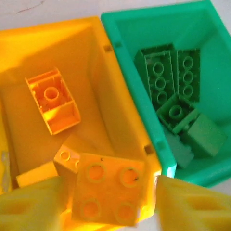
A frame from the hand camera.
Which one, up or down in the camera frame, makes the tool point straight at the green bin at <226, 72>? up
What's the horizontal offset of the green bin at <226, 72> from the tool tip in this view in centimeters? right 11.8
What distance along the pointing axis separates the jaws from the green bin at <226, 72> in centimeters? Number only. 11.9
